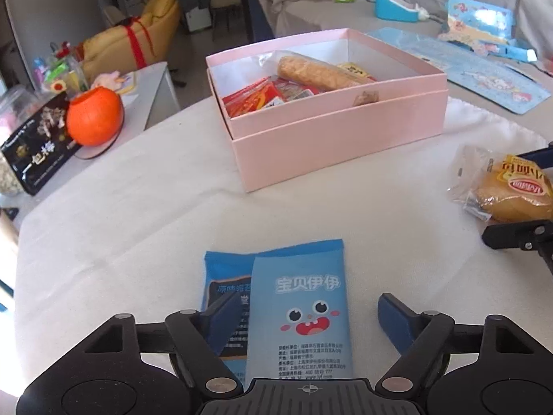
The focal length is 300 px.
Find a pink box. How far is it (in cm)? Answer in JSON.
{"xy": [284, 141], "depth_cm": 21.3}
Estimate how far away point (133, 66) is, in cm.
140.3
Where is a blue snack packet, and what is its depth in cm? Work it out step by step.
Location: (300, 329)
Endpoints: (250, 317), (347, 310)
Size in the image = sqrt((347 - 250)^2 + (317 - 310)^2) = 97 px
Physical size ≈ 5.3 cm
Distance = focal length * physical size / size in the image = 300 * 5.3 / 97 = 16.4 cm
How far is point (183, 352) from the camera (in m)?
0.07
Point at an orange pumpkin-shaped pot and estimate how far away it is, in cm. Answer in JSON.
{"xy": [96, 114], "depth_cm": 51.4}
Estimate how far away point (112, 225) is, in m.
0.23
